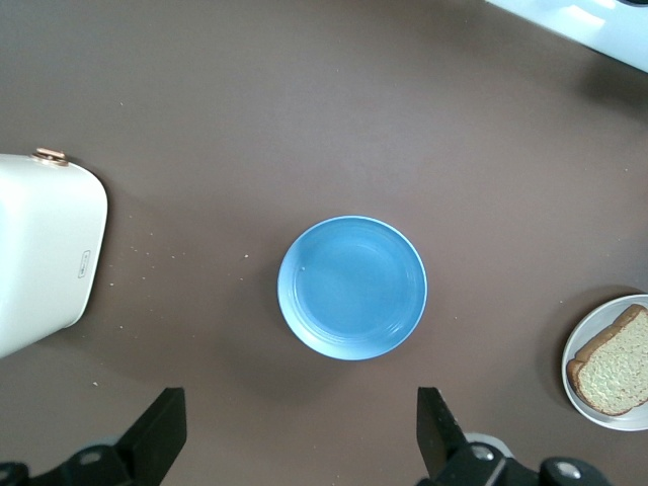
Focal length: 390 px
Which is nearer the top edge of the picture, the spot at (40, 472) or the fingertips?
the fingertips
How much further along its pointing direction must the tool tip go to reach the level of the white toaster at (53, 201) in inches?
about 10.5 inches
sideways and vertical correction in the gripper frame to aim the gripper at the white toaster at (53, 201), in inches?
11.4 inches left, 3.5 inches up
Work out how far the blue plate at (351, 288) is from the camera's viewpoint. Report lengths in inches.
about 21.3 inches
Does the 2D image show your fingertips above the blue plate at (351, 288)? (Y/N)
N
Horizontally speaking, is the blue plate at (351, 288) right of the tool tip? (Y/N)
Y
